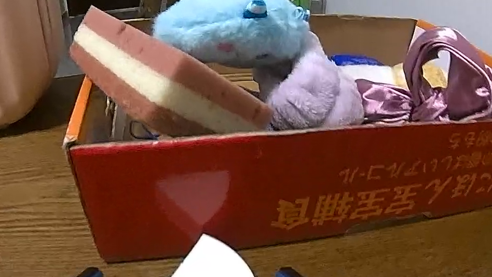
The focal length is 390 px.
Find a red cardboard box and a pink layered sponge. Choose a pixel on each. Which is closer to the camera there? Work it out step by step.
Red cardboard box: at (322, 190), depth ~ 17.7 cm
Pink layered sponge: at (161, 76), depth ~ 14.6 cm
Compare the depths: 14.6 < 17.7
Closer to the camera: pink layered sponge
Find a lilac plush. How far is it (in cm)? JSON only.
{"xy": [312, 89], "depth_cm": 19.6}
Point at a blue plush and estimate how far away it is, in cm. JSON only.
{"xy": [234, 27], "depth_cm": 18.3}
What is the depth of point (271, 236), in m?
0.192
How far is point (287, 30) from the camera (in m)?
0.191
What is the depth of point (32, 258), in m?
0.200
